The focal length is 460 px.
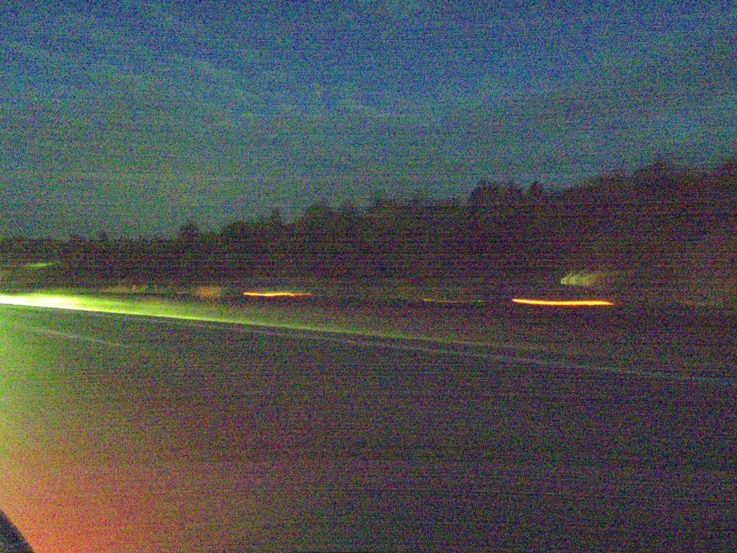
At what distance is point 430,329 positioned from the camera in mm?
10924

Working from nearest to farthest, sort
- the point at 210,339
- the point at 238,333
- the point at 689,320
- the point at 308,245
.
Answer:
the point at 689,320 < the point at 210,339 < the point at 238,333 < the point at 308,245

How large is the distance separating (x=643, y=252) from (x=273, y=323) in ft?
86.3

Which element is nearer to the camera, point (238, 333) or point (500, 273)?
point (238, 333)

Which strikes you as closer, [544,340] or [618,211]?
[544,340]

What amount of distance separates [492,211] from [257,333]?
29561 mm

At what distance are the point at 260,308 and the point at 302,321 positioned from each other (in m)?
2.14

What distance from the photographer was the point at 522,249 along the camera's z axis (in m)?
36.6

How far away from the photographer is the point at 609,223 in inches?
1432

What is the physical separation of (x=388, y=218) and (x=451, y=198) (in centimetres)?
1233

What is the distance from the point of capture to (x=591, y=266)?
3266 cm

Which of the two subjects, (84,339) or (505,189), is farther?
(505,189)

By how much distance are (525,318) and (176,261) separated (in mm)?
70192

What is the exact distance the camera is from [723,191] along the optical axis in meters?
32.5

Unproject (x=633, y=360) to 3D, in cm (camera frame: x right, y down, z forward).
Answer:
(453, 139, 814)

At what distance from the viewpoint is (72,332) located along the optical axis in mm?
13815

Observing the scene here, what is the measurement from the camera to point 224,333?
12802mm

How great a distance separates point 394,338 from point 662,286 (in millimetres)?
24609

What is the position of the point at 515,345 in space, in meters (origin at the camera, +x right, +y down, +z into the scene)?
(3.00, 1.37, 9.58)

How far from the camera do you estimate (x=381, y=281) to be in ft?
143

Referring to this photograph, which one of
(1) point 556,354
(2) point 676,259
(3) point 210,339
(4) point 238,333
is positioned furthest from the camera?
(2) point 676,259

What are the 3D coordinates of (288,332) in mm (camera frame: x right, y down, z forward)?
(-2309, 1550, 13129)

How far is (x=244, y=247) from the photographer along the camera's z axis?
69302mm
